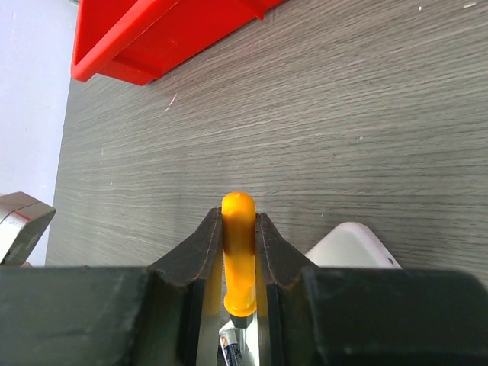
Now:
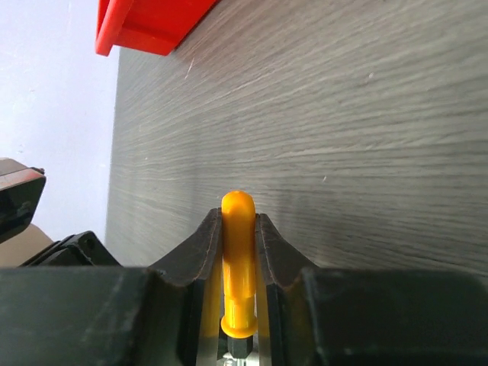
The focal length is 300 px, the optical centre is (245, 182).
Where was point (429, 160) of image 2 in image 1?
[409, 206]
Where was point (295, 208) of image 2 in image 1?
[294, 239]
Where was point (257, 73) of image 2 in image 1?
[252, 119]
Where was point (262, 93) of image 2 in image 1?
[258, 137]
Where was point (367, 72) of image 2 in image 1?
[358, 134]
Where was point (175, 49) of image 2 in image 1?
[153, 81]
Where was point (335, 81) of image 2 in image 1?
[330, 137]
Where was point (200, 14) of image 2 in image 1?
[189, 56]
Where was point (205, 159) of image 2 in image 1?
[191, 190]
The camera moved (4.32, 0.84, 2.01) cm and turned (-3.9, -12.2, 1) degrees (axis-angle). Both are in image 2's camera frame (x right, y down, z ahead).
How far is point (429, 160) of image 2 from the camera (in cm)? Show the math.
In image 1: (409, 206)
Lens distortion: small
Without the rotation = (409, 206) rotated by (3.9, 12.2, -1) degrees = (504, 184)
Disparity in x = 504 - 429 = 75 px
Pixels from centre = 504 - 245 = 259 px
Depth = (focal length * move right - pixels from centre * move ahead) / disparity = (300 * 4.32 - 259 * 2.01) / 75 = (1296 - 520.59) / 75 = 775.41 / 75 = 10.3 cm
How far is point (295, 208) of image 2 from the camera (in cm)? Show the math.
In image 1: (294, 239)
Lens distortion: small
Without the rotation = (294, 239) rotated by (3.9, 12.2, -1) degrees = (363, 219)
Disparity in x = 363 - 295 = 68 px
Pixels from centre = 363 - 245 = 118 px
Depth = (focal length * move right - pixels from centre * move ahead) / disparity = (300 * 4.32 - 118 * 2.01) / 68 = (1296 - 237.18) / 68 = 1058.82 / 68 = 15.6 cm
